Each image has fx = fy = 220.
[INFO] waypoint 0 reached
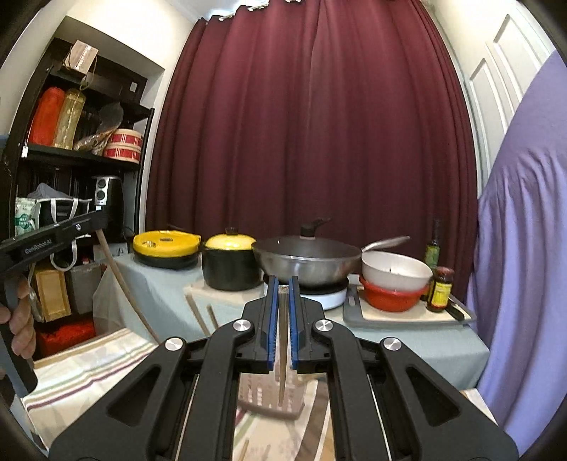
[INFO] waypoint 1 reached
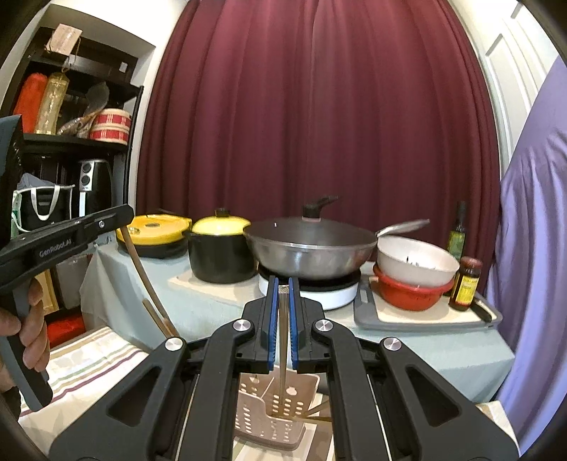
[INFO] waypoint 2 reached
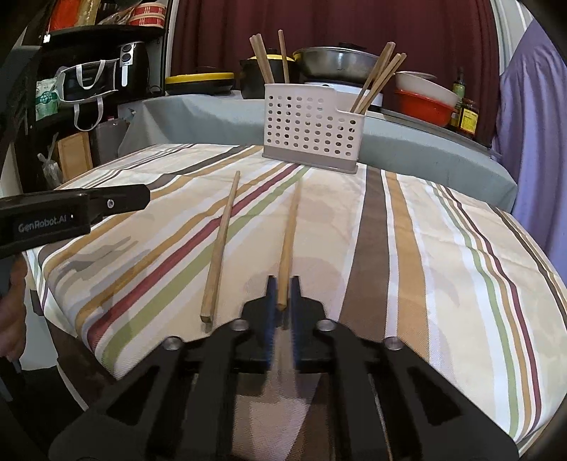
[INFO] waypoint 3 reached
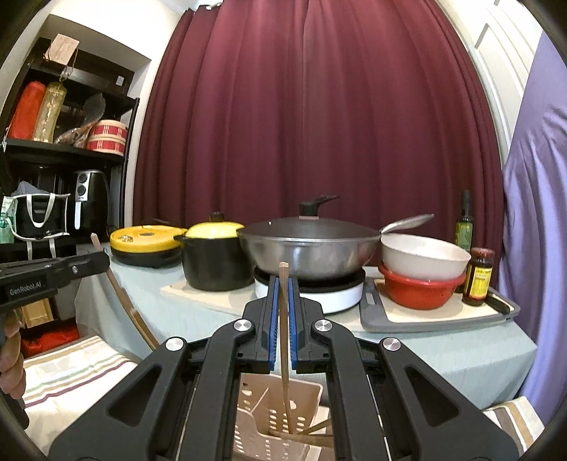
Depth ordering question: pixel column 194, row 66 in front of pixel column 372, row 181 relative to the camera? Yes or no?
No
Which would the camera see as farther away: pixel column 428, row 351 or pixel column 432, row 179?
pixel column 432, row 179
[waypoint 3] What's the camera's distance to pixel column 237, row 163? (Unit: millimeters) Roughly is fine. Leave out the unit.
917
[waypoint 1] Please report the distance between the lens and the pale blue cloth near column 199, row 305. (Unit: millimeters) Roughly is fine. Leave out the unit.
484
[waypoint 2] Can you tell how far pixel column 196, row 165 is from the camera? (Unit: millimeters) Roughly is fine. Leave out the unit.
352
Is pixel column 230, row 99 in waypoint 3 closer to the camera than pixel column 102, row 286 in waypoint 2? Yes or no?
No
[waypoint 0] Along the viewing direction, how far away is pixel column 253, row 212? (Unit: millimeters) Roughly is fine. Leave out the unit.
1063
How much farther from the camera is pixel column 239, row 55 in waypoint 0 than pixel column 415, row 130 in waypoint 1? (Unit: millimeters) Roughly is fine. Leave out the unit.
341
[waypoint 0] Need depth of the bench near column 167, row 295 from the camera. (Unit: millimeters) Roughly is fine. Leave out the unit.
603
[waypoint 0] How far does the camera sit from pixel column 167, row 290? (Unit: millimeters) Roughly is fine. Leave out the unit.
617
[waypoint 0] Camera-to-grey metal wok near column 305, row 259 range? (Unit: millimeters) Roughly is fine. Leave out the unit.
502
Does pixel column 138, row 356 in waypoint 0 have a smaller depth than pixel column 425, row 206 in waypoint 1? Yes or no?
Yes
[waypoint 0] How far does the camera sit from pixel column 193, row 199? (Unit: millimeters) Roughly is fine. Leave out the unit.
1164
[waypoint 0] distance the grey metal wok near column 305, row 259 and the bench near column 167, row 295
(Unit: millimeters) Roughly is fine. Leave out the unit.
454
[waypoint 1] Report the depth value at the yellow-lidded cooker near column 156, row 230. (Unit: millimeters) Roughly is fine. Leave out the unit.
661
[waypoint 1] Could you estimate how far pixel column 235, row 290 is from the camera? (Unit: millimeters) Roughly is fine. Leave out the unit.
550
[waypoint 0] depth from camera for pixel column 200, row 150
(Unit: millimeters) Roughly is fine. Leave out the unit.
1122
